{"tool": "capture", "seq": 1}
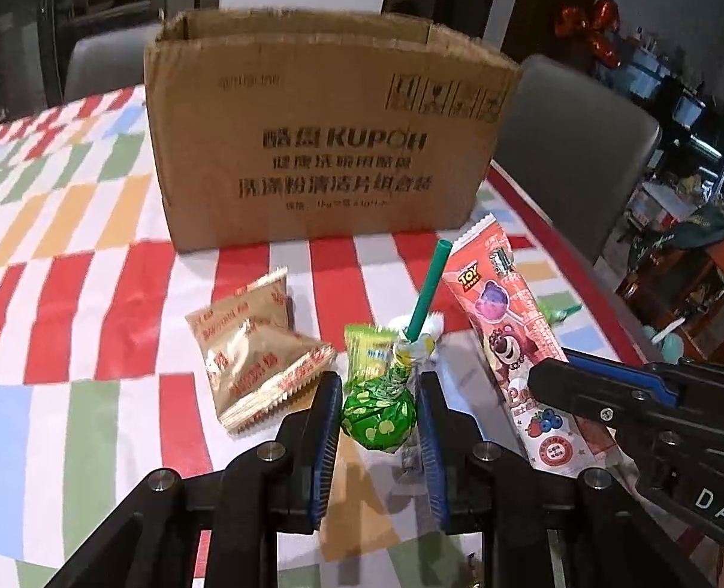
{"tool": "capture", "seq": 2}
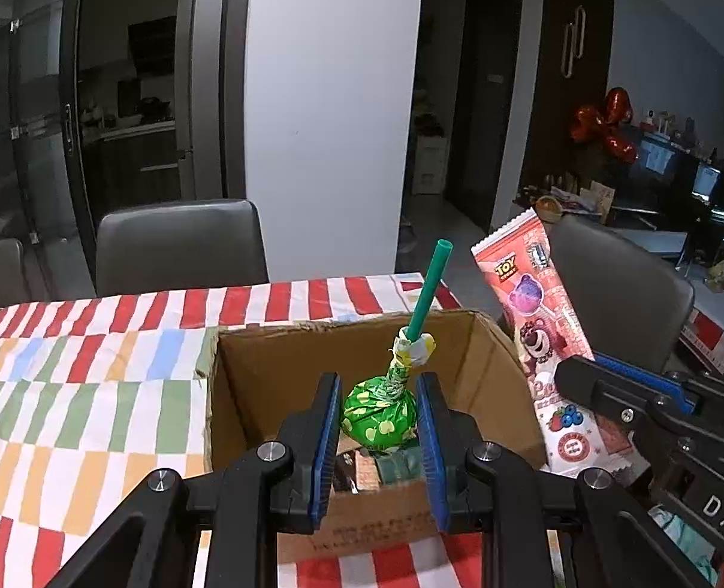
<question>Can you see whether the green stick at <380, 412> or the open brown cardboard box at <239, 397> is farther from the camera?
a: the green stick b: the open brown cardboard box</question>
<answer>b</answer>
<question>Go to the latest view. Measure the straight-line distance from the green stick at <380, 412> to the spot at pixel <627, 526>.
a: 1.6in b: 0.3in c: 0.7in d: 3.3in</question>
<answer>d</answer>
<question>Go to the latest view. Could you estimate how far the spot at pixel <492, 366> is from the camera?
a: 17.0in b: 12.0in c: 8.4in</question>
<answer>b</answer>
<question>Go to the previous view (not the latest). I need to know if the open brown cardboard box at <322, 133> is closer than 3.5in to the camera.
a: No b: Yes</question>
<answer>a</answer>
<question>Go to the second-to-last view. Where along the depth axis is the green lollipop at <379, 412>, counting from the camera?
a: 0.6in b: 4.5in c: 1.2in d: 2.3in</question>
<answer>b</answer>
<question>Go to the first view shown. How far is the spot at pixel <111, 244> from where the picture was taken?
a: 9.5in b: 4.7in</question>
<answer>a</answer>
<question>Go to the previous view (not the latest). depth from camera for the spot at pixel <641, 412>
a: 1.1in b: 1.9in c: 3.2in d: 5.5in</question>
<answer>c</answer>
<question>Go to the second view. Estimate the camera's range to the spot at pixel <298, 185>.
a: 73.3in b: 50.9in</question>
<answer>b</answer>
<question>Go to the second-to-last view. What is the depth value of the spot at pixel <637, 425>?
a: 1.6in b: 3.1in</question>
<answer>b</answer>
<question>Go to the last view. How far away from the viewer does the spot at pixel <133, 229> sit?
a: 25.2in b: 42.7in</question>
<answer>a</answer>
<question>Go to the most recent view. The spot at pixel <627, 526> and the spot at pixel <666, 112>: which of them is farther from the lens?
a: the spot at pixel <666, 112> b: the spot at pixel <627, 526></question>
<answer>a</answer>
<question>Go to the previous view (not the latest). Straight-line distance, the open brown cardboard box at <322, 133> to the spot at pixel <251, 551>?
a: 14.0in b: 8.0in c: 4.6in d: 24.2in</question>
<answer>b</answer>
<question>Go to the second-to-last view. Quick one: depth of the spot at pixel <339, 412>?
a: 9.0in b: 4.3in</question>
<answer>b</answer>
